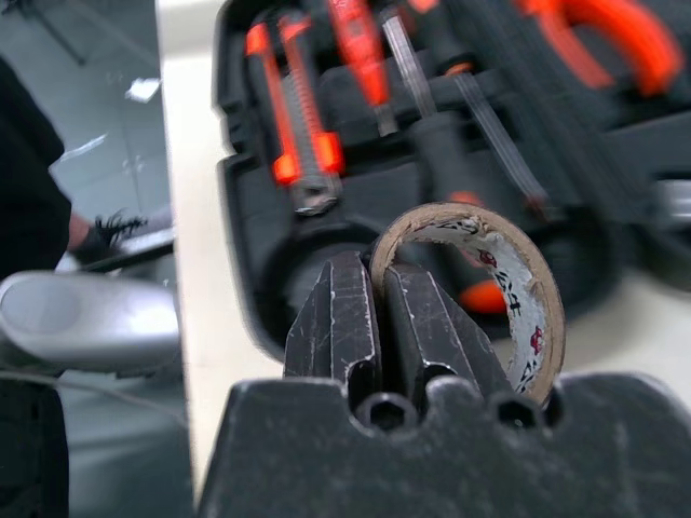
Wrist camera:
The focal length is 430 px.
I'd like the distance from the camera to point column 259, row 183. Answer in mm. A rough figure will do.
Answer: Around 193 millimeters.
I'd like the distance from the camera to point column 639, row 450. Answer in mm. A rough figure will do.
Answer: Around 46 millimeters.
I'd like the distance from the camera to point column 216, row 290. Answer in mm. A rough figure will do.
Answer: Around 196 millimeters.
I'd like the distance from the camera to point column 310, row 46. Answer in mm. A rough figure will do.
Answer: Around 245 millimeters.
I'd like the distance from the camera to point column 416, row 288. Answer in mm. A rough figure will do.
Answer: Around 76 millimeters.
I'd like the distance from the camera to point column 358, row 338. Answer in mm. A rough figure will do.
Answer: Around 65 millimeters.
